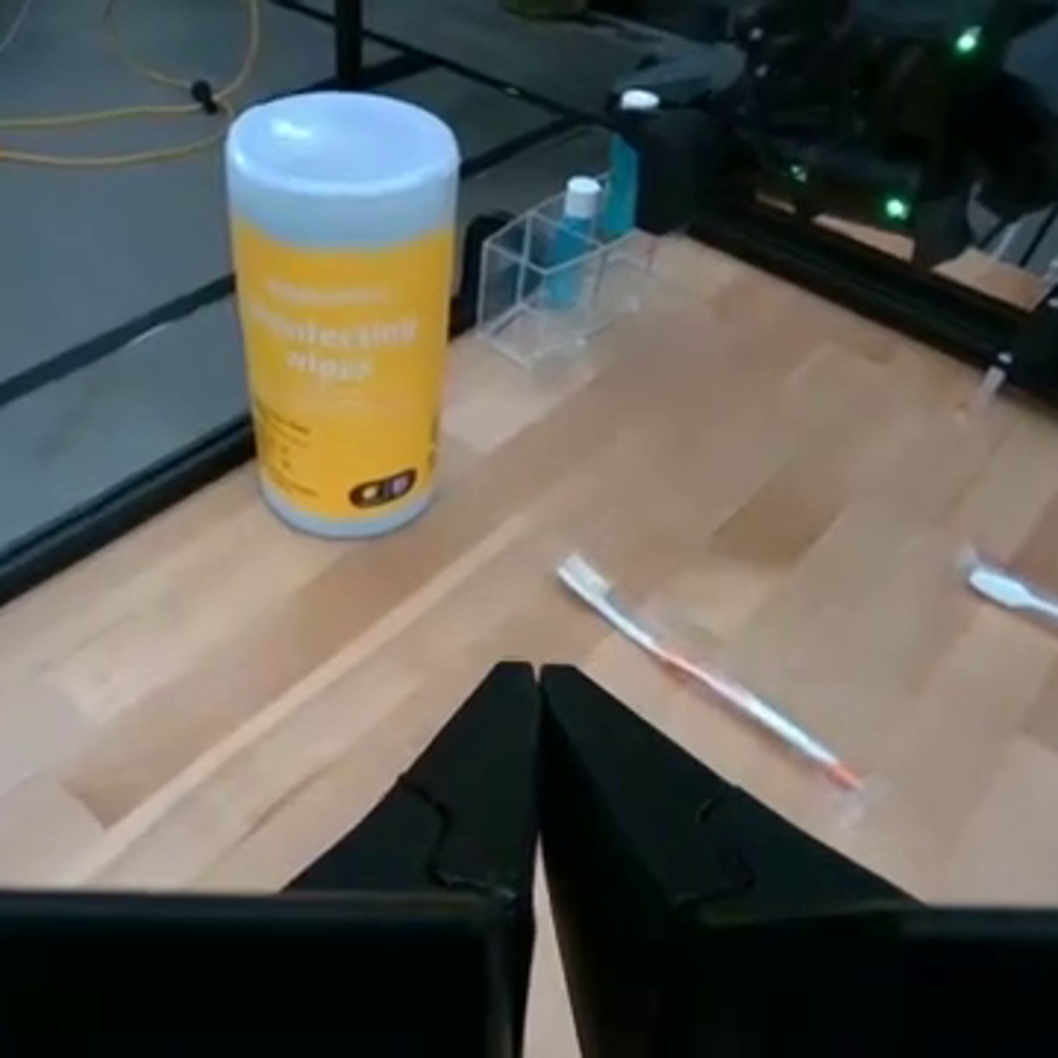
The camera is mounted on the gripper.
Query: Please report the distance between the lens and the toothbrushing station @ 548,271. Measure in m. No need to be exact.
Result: roughly 0.69 m
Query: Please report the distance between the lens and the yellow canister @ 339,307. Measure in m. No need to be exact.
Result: roughly 0.44 m
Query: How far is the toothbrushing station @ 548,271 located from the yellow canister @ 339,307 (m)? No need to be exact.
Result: roughly 0.29 m
